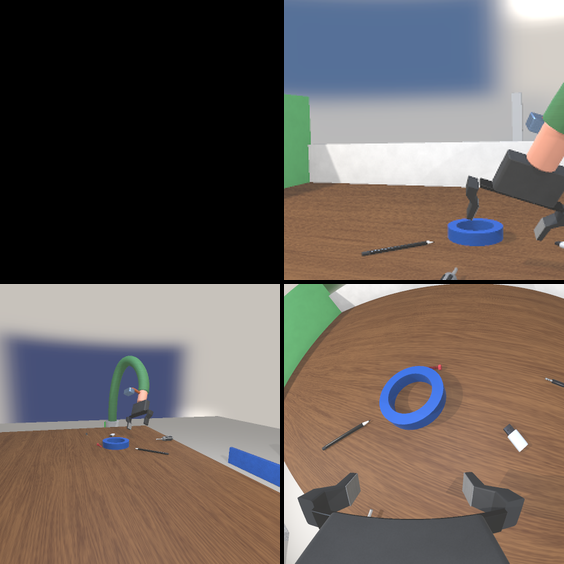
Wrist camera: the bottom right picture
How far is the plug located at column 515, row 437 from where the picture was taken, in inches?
Estimated at 7.0 in.

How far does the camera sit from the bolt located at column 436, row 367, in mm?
That's 266 mm.

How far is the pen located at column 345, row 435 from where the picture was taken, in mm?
Somewhere near 276 mm.

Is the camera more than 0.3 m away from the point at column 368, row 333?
yes

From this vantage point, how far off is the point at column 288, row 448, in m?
It's 0.358 m away.

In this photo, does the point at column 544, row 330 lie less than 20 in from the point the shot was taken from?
yes

